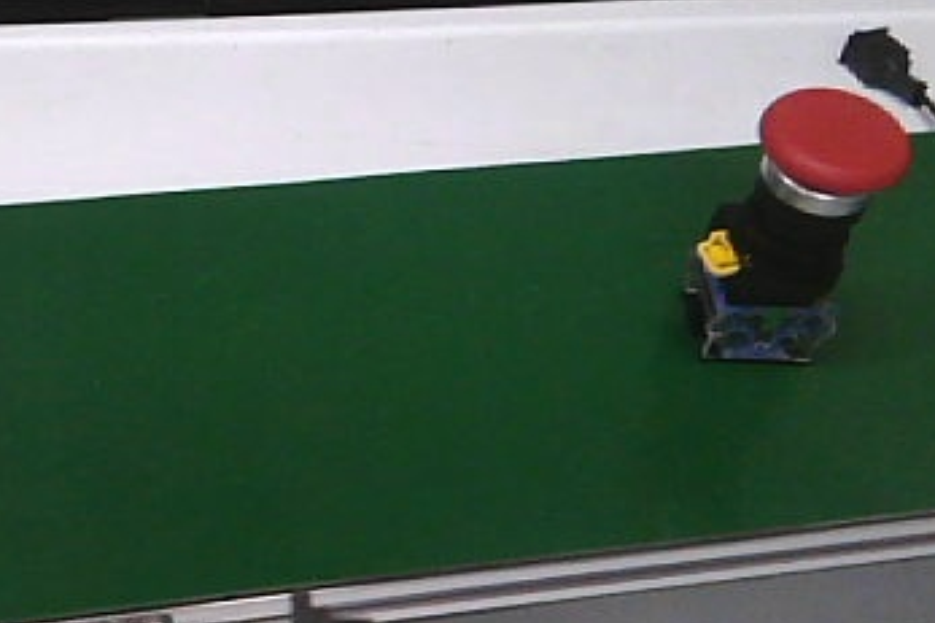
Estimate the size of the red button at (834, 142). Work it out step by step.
Actual span ≈ 3.6 cm
Opposite edges: (763, 142), (909, 142)
Span in pixels = 909 - 763 = 146 px
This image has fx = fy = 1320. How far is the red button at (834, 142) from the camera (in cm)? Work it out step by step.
Distance = focal length · actual span / span in pixels = 1320 · 3.6 / 146 = 32.5 cm
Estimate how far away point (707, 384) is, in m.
0.381
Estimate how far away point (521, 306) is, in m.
0.397
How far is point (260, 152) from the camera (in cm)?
53.5
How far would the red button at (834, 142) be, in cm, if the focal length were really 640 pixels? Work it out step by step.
Distance = focal length · actual span / span in pixels = 640 · 3.6 / 146 = 15.8 cm
